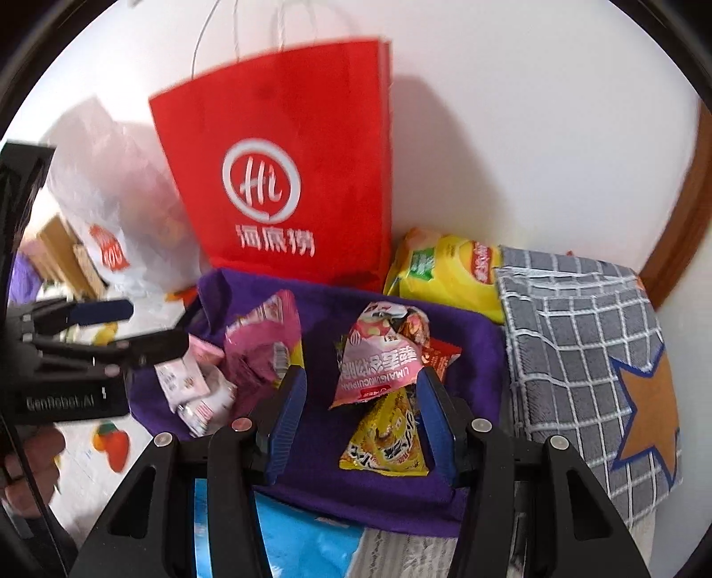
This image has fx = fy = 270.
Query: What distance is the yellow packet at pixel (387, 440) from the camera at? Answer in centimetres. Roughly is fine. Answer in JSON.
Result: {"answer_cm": 15}
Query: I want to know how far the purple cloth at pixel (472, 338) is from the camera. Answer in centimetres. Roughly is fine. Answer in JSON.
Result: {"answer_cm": 25}
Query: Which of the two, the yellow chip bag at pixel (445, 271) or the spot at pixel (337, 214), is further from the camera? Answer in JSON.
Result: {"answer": "yellow chip bag at pixel (445, 271)"}
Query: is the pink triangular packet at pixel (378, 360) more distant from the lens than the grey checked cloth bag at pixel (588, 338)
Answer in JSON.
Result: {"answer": false}
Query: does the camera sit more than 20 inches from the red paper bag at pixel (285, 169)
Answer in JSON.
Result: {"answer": false}
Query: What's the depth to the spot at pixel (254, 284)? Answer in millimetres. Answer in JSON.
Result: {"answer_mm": 308}
